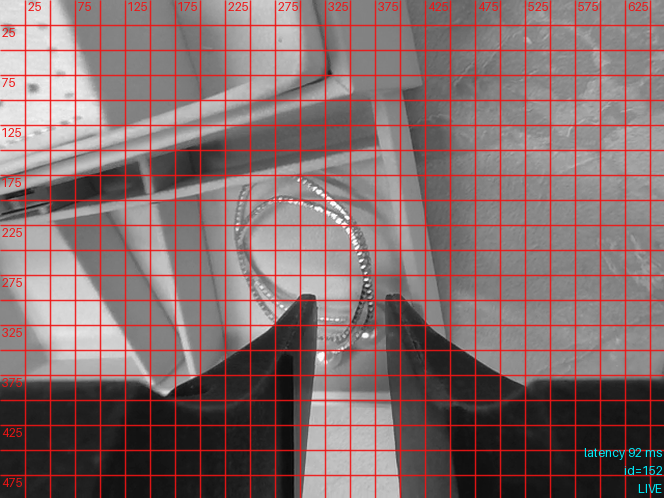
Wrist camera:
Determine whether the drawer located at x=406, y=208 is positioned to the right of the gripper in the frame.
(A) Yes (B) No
A
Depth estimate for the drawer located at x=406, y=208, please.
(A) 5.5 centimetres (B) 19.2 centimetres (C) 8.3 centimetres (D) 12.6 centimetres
D
